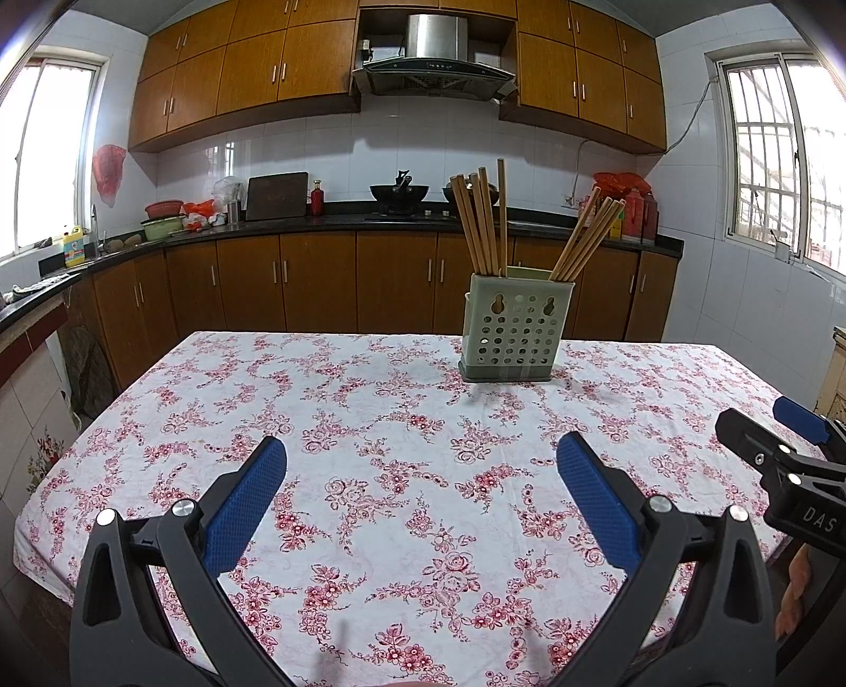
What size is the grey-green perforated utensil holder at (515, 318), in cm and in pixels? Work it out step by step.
Actual span ≈ 15.4 cm
Edge pixels: (511, 381), (521, 267)
Span in the image = √((521 − 511)² + (381 − 267)²) = 114 px
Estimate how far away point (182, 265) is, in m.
1.40
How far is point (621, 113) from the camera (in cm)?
135.3
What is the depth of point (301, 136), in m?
1.68
